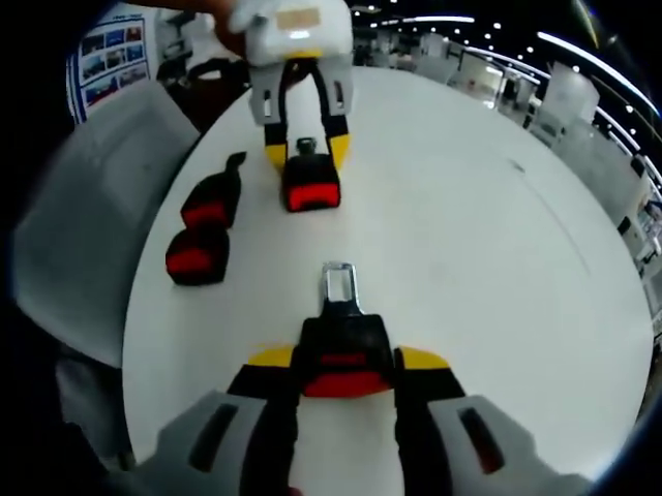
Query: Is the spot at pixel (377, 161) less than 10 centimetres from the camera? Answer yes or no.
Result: No
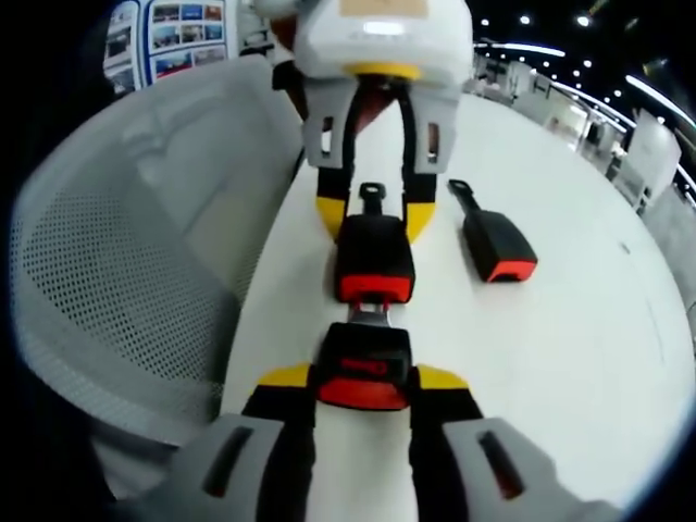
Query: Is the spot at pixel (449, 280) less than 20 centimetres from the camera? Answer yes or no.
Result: Yes
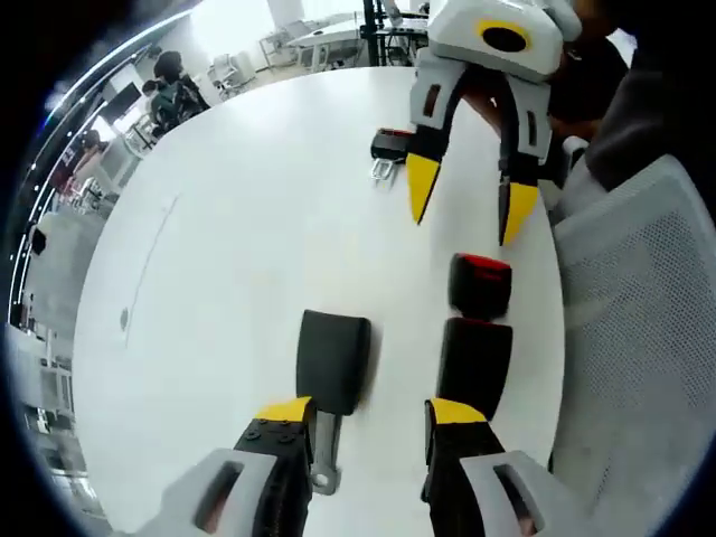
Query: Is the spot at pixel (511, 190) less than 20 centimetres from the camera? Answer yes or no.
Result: Yes
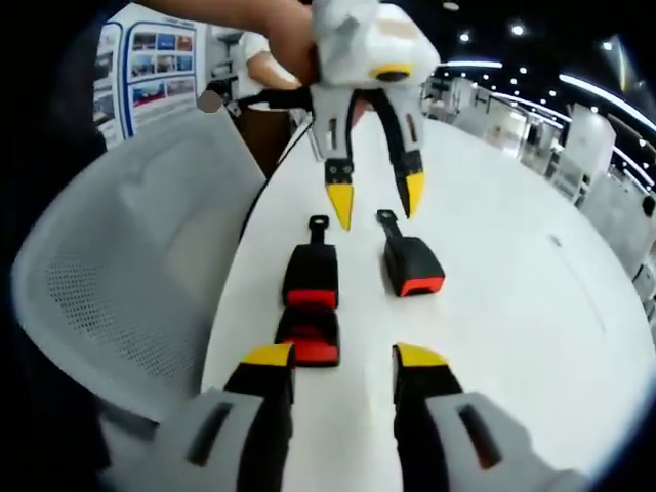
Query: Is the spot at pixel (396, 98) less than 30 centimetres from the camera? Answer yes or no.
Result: Yes
